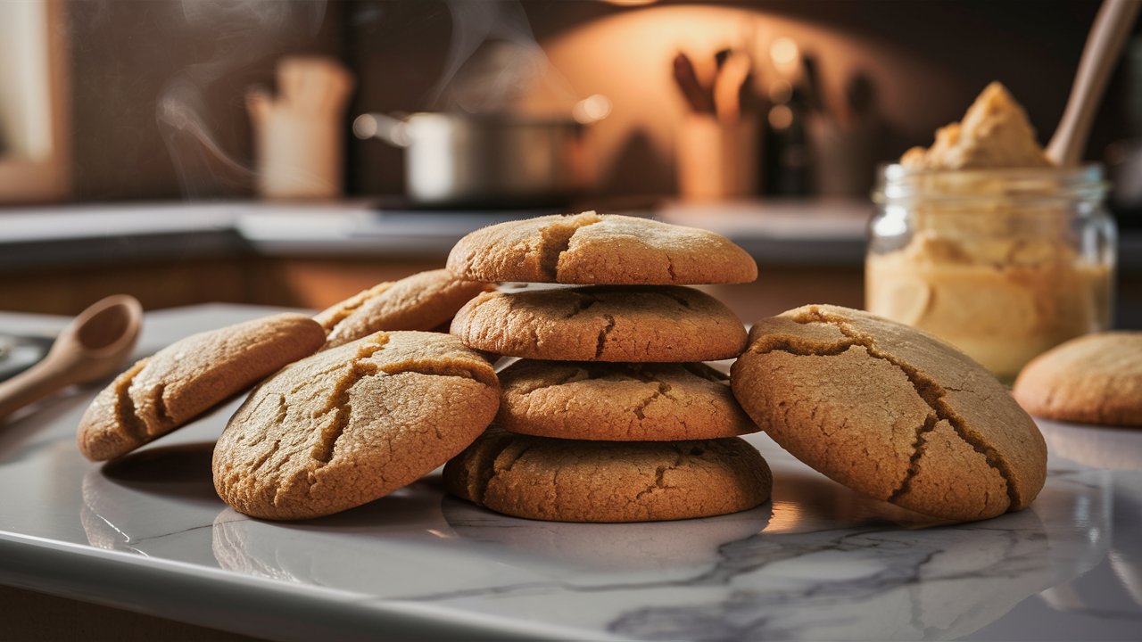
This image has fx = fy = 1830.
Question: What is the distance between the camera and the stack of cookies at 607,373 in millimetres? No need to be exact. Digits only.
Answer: 446

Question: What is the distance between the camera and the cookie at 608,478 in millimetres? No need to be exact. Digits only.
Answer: 435

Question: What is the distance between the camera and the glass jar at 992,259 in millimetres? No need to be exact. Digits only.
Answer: 634

